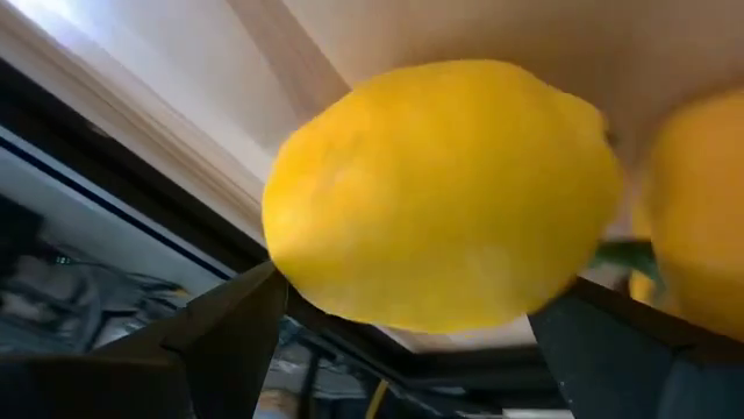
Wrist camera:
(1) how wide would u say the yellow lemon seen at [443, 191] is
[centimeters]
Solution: 7.4 cm
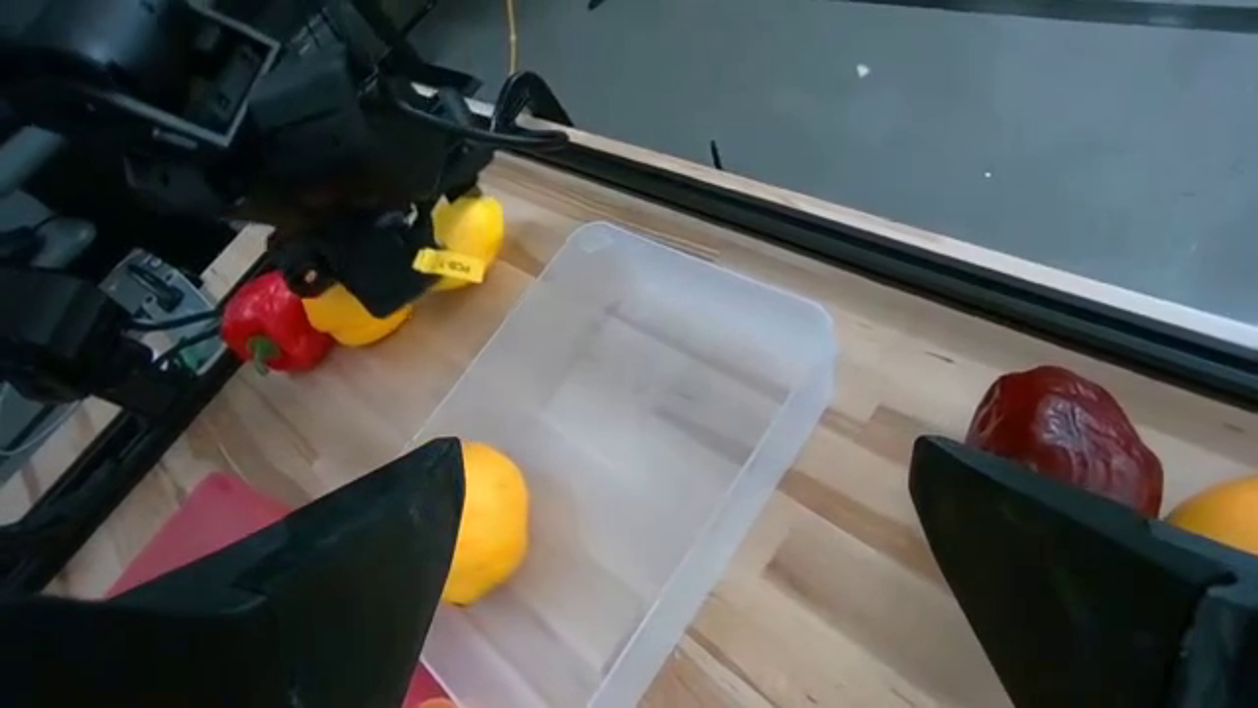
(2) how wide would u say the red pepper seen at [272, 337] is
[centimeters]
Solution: 8.3 cm
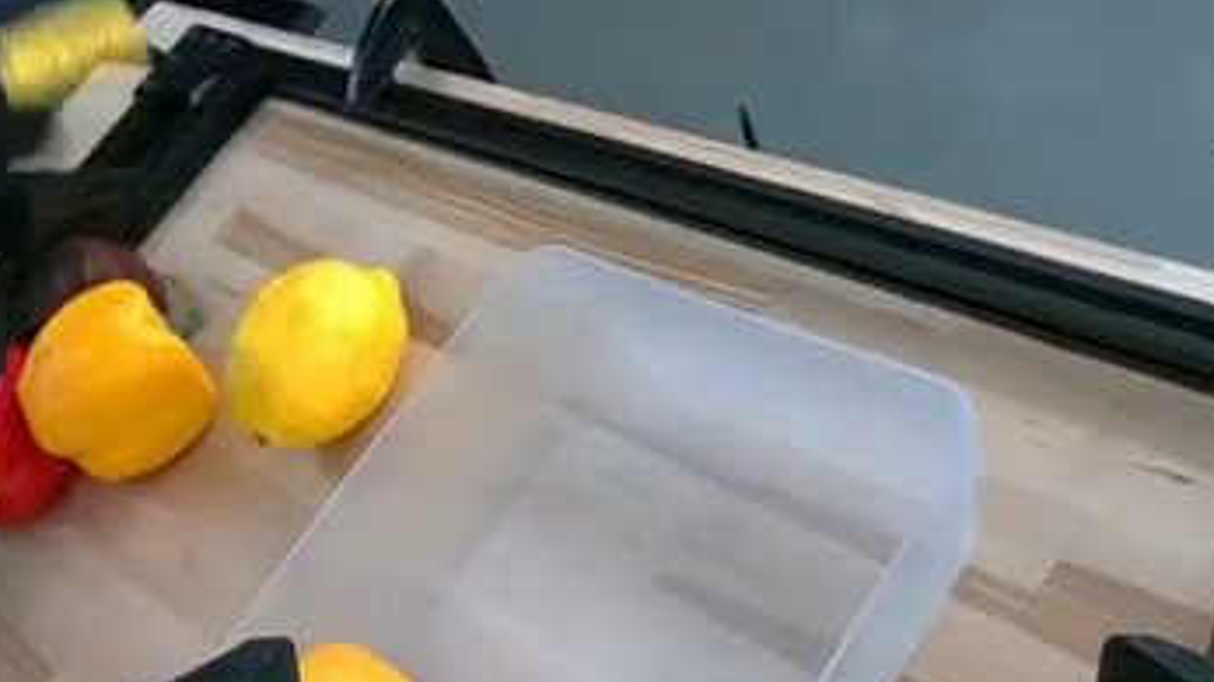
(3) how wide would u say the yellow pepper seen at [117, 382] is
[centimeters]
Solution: 7.6 cm
